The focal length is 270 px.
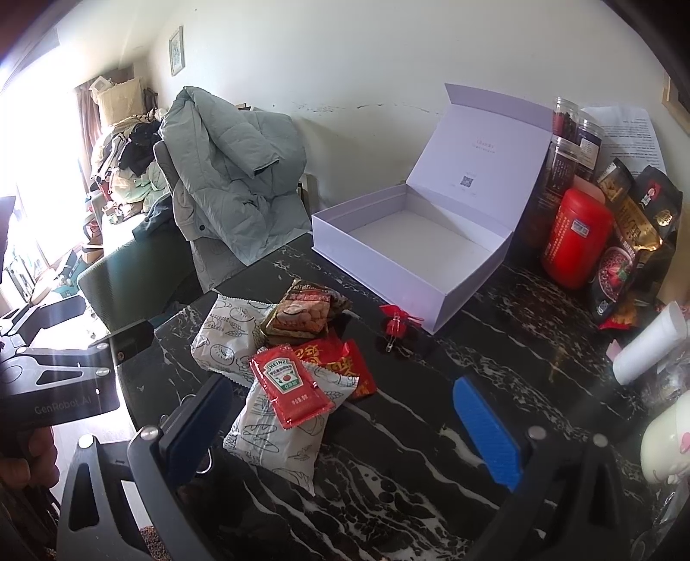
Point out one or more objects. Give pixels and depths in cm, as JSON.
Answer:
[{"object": "small red ribbon pin", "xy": [397, 324], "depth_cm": 26.7}, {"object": "open white cardboard box", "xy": [388, 276], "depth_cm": 29.8}, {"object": "red Heinz sauce sachet", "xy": [291, 388], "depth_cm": 17.7}, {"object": "white printed bread packet", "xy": [228, 337], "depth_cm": 23.8}, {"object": "flat red foil packet", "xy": [345, 362], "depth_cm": 21.8}, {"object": "brown crinkled snack pouch", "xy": [304, 317], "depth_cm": 24.7}]

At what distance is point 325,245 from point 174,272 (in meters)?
0.86

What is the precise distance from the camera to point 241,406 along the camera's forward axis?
0.738ft

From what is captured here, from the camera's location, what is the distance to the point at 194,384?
23.8cm

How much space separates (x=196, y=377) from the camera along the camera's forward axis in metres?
0.24

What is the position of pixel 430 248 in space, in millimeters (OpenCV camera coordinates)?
(140, -81, 401)

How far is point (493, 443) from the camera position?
0.227ft

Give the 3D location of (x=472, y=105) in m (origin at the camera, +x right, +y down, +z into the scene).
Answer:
(0.259, -0.387, 0.377)

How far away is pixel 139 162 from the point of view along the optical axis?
1.36 metres

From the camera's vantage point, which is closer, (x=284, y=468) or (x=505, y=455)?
(x=505, y=455)

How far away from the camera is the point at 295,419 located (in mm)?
159

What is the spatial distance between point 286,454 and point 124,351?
0.12 m

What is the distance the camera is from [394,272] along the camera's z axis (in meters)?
0.29

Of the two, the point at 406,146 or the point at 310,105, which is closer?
the point at 406,146

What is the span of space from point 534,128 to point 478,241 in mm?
257

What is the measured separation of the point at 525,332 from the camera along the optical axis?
0.28m

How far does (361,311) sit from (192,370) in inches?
8.15

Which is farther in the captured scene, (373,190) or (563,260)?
(373,190)
